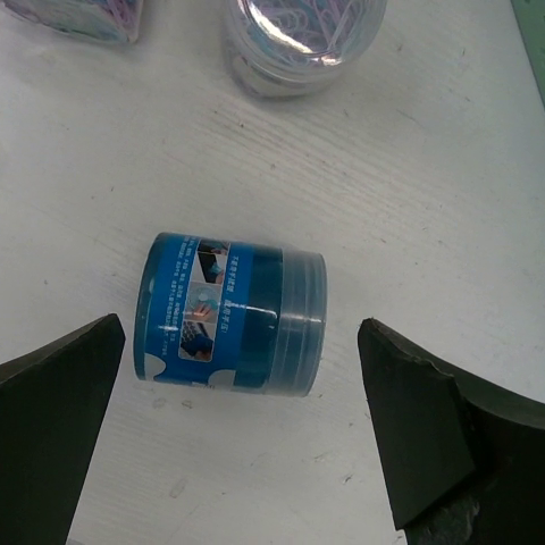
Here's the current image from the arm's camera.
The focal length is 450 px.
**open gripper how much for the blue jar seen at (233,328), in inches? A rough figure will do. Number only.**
3

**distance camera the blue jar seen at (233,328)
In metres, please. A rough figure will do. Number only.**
0.16

